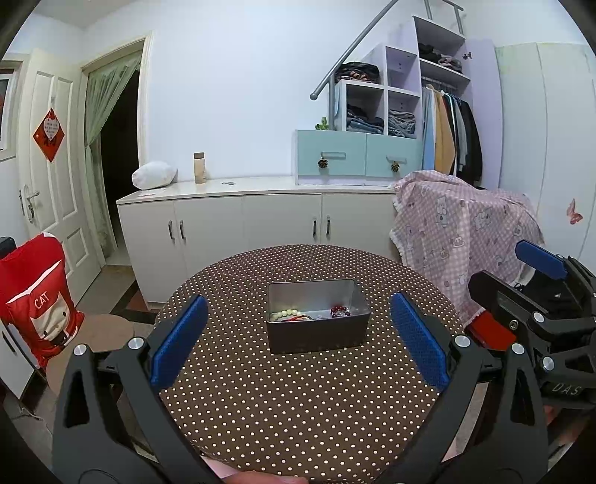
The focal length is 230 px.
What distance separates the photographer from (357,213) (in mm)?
1157

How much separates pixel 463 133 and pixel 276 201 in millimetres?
1205

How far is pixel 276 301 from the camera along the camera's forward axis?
370 mm

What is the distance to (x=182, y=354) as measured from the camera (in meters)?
0.078

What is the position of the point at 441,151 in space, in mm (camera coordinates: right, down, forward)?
(810, -447, 1079)

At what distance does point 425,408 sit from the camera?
19.0 cm

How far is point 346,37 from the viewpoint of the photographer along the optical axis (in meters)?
1.179

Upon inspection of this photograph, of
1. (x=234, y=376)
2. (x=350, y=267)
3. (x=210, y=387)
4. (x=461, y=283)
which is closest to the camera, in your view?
(x=210, y=387)

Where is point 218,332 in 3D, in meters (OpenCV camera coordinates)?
(-0.131, 0.166, 0.332)

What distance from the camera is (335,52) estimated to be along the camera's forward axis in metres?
1.225

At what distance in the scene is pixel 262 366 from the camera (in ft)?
0.903

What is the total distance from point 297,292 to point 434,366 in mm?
315

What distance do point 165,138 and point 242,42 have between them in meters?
0.866

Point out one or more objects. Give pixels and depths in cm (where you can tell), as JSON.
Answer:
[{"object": "white low cabinet", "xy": [257, 223], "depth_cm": 112.7}, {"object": "pink checked cloth", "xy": [462, 227], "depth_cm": 72.6}, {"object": "dark red bead bracelet", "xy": [340, 311]}, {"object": "brown polka-dot cloth", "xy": [298, 402], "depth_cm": 22.2}, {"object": "bottle", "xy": [199, 168], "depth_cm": 131.5}, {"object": "pale bead bracelet", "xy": [284, 315]}]

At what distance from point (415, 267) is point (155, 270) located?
146.5 centimetres

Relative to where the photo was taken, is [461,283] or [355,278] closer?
[355,278]

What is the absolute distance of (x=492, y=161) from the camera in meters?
1.028

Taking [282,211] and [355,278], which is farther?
[282,211]
